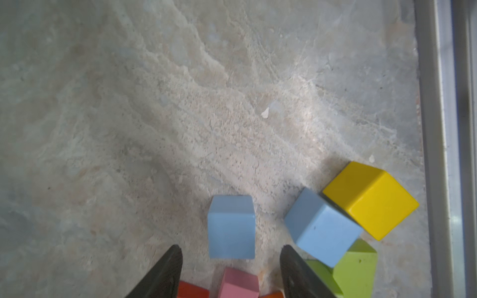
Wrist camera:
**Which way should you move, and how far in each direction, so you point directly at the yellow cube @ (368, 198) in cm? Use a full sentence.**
The alignment correction needed for the yellow cube @ (368, 198) in the gripper's own frame is 7.8 cm right and 2.5 cm up.

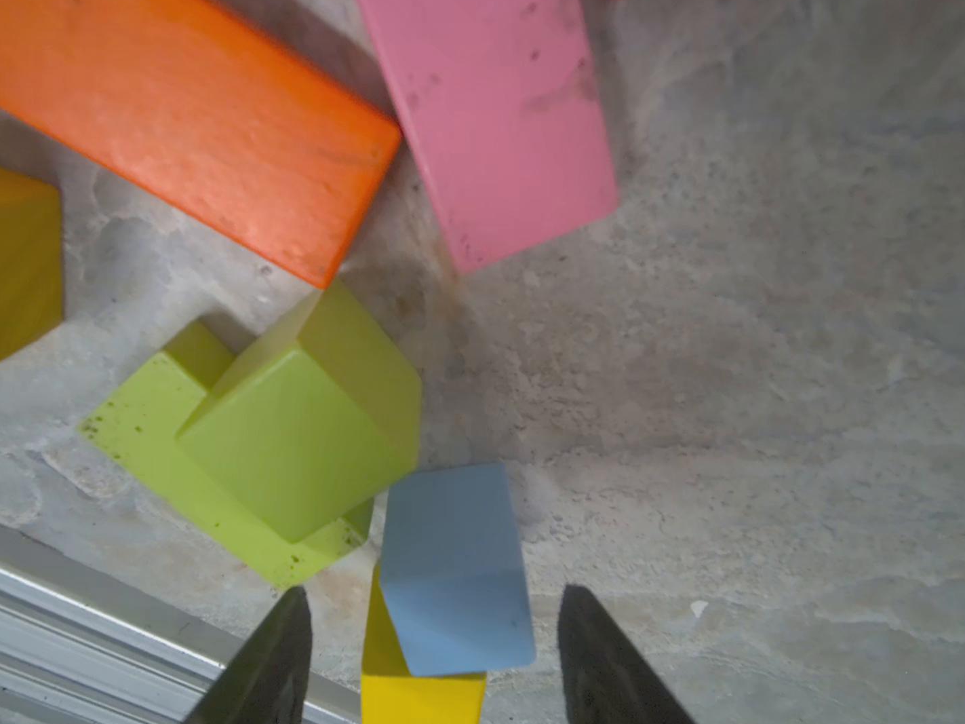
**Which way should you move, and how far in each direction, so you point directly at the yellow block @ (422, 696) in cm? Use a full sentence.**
The alignment correction needed for the yellow block @ (422, 696) in the gripper's own frame is 0.3 cm left and 2.6 cm down.

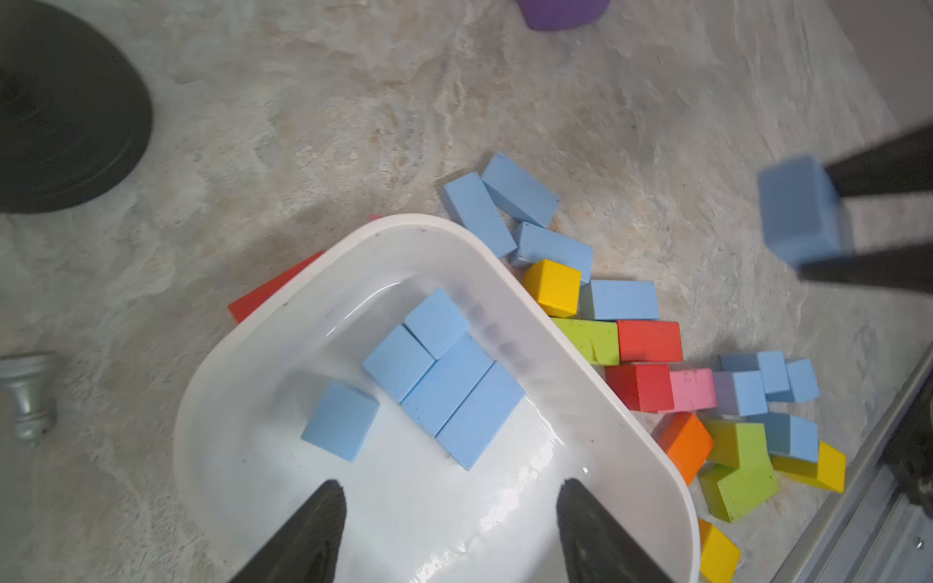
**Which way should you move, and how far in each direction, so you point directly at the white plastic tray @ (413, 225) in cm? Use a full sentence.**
The alignment correction needed for the white plastic tray @ (413, 225) in the gripper's own frame is 1.9 cm left and 4.9 cm up.

